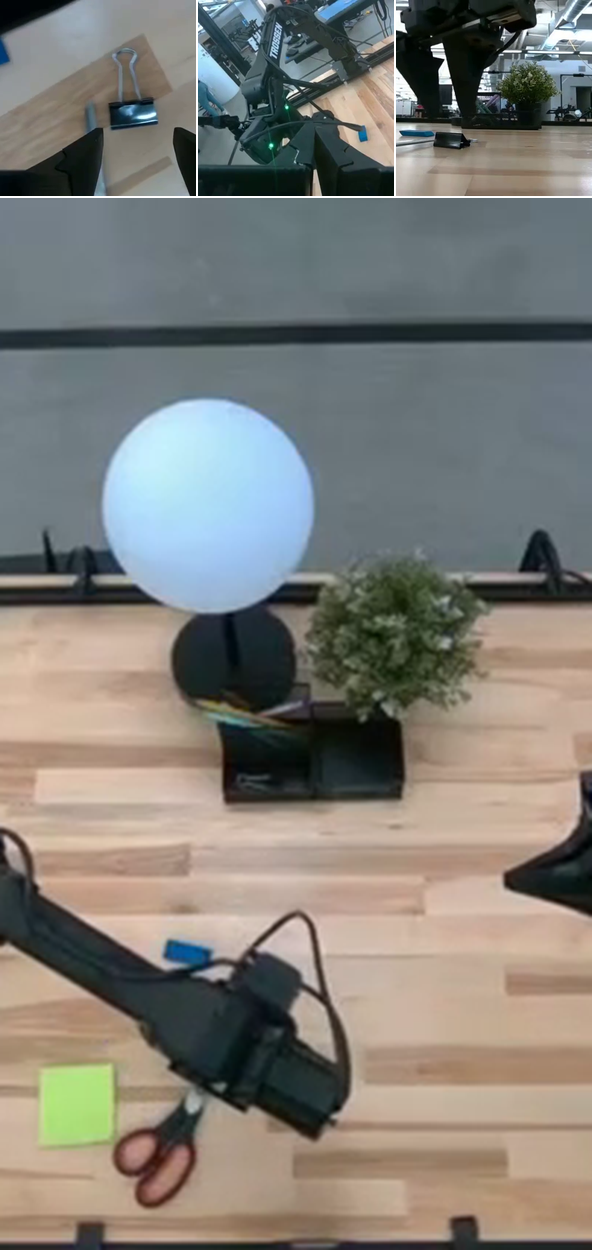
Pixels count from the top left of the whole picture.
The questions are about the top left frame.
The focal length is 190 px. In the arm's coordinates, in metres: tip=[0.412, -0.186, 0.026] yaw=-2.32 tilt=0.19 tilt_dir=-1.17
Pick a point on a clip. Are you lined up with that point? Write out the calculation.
Clip: pixel (133, 113)
Where the gripper would land: (133, 124)
Error right in the image ≈ 0.000 m
Error up in the image ≈ 0.008 m
Image right, in the arm's axes = (cos(yaw), sin(yaw)) = (cos(-2.32), sin(-2.32)) = (-0.681, -0.732)
Image up, in the arm's axes = (-sin(yaw), cos(yaw)) = (0.732, -0.681)
Move = error right · image right + error up · image up = 0.000 · (-0.681, -0.732) + 0.008 · (0.732, -0.681) = (0.006, -0.005) m
Goal = tip + move = (0.412, -0.186) + (0.006, -0.005) = (0.418, -0.191) m
Length of the move = √(0.006² + (-0.005)²) = 0.008 m
Lined up (within 0.02 m)? 0.008 < 0.02, so yes
